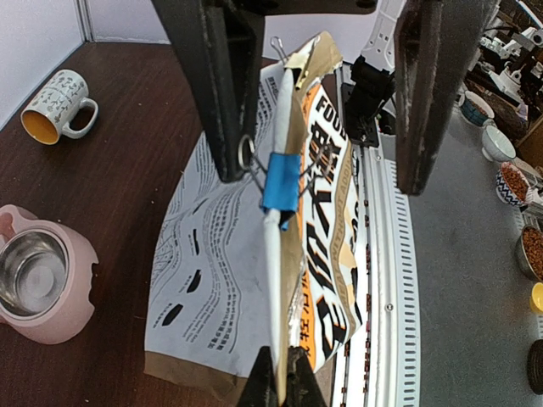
the depth at the surface at (319,210)?
(A) 40 cm
(B) 85 cm
(C) 19 cm
(D) 9 cm
(C) 19 cm
Which object lies further away from the lens, the surface at (483,377) or the surface at (55,368)?
(A) the surface at (483,377)
(B) the surface at (55,368)
(A) the surface at (483,377)
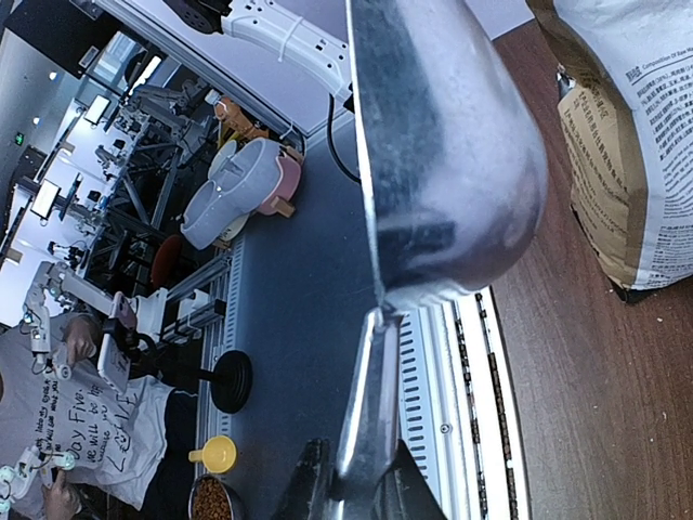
the depth at the surface at (116,233)?
(A) 1881 cm
(B) 283 cm
(C) 1001 cm
(D) 533 cm
(B) 283 cm
Which object lies further away from the lens, the surface at (106,194) or the surface at (41,251)?
(A) the surface at (41,251)
(B) the surface at (106,194)
(B) the surface at (106,194)
